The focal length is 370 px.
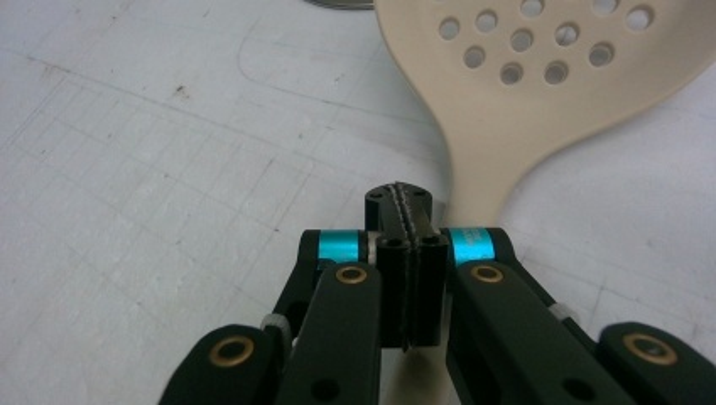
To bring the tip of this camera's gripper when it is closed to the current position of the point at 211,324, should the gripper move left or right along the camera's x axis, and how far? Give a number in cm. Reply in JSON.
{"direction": "left", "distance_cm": 5.7}

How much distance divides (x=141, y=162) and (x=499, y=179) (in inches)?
6.12

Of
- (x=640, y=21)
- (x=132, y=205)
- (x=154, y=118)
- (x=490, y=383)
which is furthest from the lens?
(x=154, y=118)

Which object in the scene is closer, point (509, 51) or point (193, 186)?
point (509, 51)

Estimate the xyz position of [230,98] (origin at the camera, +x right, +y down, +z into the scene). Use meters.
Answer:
(-0.058, -0.047, 0.167)

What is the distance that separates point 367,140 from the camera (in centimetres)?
13.3

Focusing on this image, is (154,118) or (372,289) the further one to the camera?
(154,118)

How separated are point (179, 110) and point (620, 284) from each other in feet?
0.61

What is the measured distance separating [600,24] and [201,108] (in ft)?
0.51

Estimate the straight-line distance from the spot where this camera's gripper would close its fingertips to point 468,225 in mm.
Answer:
27

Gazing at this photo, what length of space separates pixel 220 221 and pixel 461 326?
0.10 metres

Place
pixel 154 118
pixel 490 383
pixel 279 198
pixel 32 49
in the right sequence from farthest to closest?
pixel 32 49 → pixel 154 118 → pixel 279 198 → pixel 490 383

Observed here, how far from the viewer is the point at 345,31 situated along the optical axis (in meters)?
0.16

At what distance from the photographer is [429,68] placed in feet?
0.34

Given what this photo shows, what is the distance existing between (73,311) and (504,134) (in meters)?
0.17

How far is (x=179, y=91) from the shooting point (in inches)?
7.17

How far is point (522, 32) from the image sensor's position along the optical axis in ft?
0.33

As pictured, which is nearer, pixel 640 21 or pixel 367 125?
pixel 640 21

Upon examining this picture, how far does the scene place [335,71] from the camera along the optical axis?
153 mm

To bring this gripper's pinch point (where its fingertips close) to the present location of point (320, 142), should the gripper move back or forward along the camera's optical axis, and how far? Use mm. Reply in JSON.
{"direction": "forward", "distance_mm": 27}

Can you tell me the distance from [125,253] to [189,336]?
51 millimetres

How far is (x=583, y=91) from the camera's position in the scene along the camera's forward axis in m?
0.09

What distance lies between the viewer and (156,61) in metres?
0.20

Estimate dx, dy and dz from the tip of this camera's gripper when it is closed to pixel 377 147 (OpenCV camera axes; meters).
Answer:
(-0.002, -0.028, 0.018)

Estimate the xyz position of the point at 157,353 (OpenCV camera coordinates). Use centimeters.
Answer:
(-6.7, 5.1, 12.2)

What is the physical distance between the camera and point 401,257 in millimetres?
73

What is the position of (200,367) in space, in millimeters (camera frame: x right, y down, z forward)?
(-22, 23, 51)
